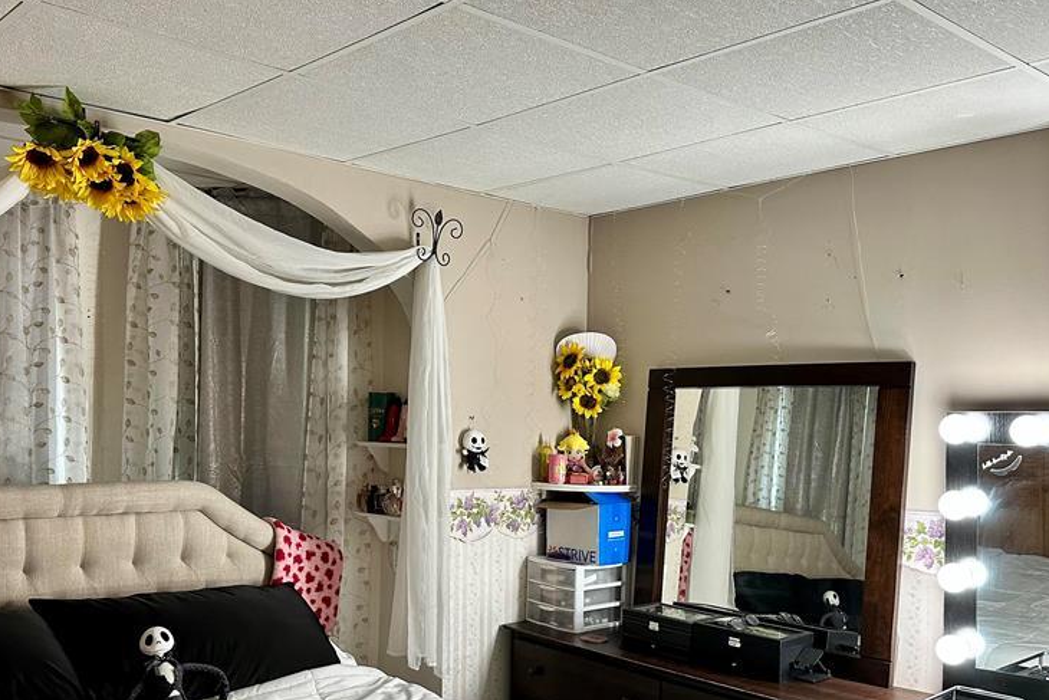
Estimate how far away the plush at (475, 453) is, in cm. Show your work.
Opposite edges: (473, 427), (473, 474)
True size ≈ 17.4 cm
Size in the image = 474 - 427 = 47 px
Focal length ≈ 1020 px
Distance from the camera = focal length × true size / size in the image = 1020 × 17.4 / 47 = 377.6 cm
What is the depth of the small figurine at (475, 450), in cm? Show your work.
Opposite edges: (473, 426), (473, 474)
True size ≈ 17.4 cm
Size in the image = 474 - 426 = 48 px
Distance from the camera = focal length × true size / size in the image = 1020 × 17.4 / 48 = 369.8 cm
